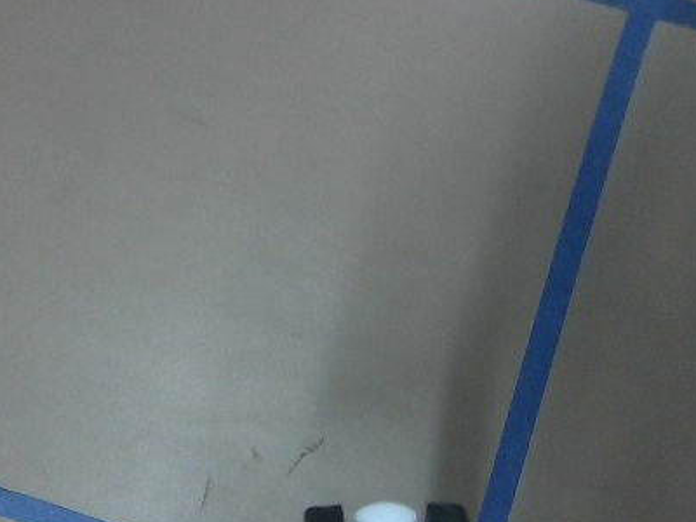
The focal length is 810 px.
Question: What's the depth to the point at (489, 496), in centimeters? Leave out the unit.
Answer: 29

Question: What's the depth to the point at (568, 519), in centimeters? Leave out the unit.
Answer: 28

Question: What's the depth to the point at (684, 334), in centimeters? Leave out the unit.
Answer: 29

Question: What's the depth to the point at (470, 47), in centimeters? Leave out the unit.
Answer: 29

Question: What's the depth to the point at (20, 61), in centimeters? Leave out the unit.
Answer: 30

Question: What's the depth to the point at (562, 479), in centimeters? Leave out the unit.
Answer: 29

